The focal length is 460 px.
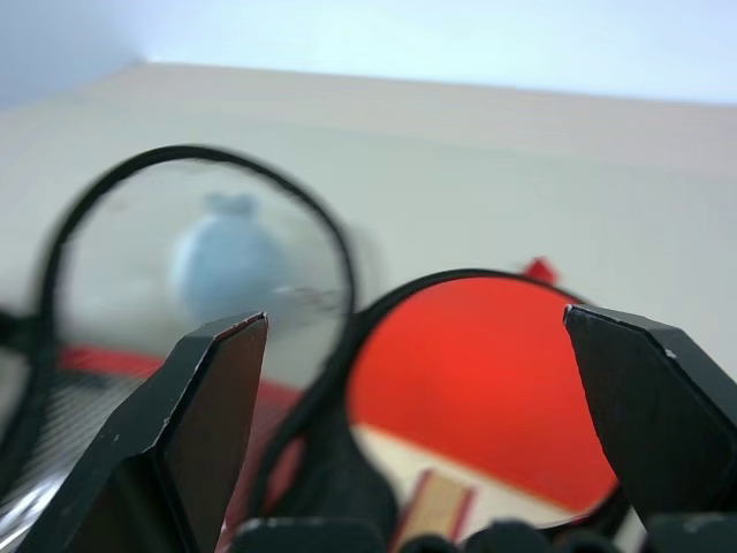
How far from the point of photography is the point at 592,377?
0.093 m

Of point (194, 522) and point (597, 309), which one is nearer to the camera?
point (194, 522)

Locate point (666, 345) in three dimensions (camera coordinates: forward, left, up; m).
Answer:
(0.073, -0.049, -0.011)

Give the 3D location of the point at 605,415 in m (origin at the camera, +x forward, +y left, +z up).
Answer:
(0.088, -0.047, -0.027)

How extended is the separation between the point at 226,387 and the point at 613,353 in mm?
72

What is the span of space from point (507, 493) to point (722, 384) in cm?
17.1

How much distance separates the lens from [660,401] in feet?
0.236

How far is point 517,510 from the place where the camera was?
206 millimetres

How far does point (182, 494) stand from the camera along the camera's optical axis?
0.204 ft

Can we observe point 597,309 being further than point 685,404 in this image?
Yes

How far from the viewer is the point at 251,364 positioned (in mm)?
95

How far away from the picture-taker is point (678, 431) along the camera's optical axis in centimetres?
6.8

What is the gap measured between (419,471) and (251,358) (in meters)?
0.164

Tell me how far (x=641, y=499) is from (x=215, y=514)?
7.2cm

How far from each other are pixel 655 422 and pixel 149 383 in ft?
0.263

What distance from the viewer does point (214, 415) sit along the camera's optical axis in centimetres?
7.3

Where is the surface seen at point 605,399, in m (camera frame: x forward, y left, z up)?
(0.088, -0.048, -0.024)

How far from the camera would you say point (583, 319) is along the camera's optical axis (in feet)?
0.318

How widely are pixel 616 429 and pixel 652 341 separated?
0.020m

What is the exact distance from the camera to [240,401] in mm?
86
